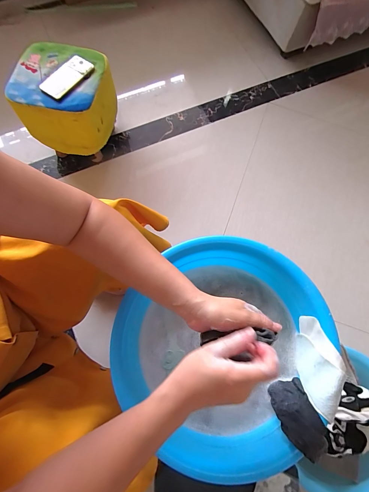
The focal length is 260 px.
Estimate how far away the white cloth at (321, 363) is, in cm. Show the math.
Opposite edges: (299, 318), (338, 407)
Actual span across the view ~ 16.4 cm
Span in the image = sqrt((338 - 299)**2 + (407 - 318)**2) = 97 px
Depth = focal length * actual span / span in the image = 260 * 16.4 / 97 = 44.0 cm
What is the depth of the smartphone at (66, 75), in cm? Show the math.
Opposite edges: (47, 95), (87, 60)
Actual span across the view ~ 16.2 cm
Span in the image = sqrt((87 - 47)**2 + (95 - 60)**2) = 53 px
Depth = focal length * actual span / span in the image = 260 * 16.2 / 53 = 79.5 cm
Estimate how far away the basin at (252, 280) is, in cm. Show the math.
Opposite edges: (227, 235), (227, 486)
Actual span across the view ~ 43.8 cm
Span in the image = 486 - 235 = 251 px
Depth = focal length * actual span / span in the image = 260 * 43.8 / 251 = 45.4 cm
